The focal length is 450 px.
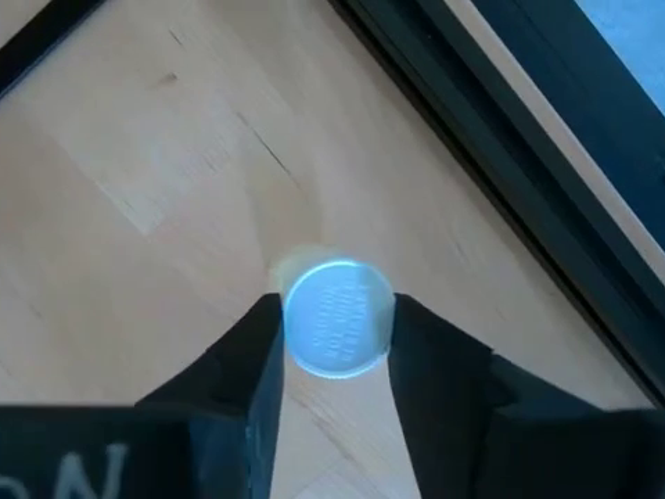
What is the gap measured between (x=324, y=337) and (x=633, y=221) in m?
0.134

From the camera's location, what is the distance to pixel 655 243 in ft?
0.572

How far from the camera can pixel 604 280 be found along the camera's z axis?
16.3 cm

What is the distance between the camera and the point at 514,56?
0.543 feet

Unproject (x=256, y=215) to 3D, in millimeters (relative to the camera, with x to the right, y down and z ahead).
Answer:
(-28, -12, 162)

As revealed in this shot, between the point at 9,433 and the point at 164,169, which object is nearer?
the point at 9,433

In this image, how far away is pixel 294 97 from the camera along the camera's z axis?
0.523 feet

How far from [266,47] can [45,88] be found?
8.0 centimetres

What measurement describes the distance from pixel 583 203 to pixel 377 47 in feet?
0.295

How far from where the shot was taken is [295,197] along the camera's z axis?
164mm

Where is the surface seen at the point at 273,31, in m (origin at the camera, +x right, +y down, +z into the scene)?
(-0.021, -0.077, 0.156)

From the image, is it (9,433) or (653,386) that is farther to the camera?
(653,386)

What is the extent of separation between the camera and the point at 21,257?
0.499ft

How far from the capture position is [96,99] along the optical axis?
0.492 feet

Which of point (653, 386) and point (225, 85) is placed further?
point (653, 386)

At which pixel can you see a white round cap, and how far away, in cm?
(337, 318), 9.9 cm

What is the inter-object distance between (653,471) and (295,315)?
68 millimetres

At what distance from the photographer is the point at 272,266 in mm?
165
